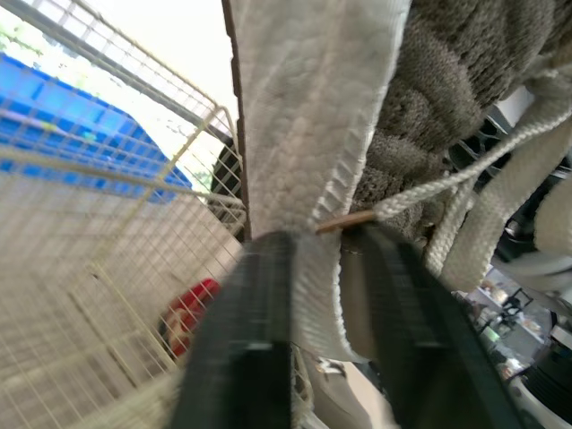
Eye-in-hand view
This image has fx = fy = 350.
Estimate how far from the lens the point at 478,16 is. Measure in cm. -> Around 8.0 centimetres.
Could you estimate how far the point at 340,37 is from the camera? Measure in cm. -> Maybe 7.6 centimetres.
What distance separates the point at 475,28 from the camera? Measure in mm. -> The point at 475,28 sits about 81 millimetres away.
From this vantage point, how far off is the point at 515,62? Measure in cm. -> I'd estimate 9.0 centimetres.
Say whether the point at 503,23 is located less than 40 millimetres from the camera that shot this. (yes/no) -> no
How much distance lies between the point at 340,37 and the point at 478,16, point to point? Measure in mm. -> Best guess: 34 millimetres.
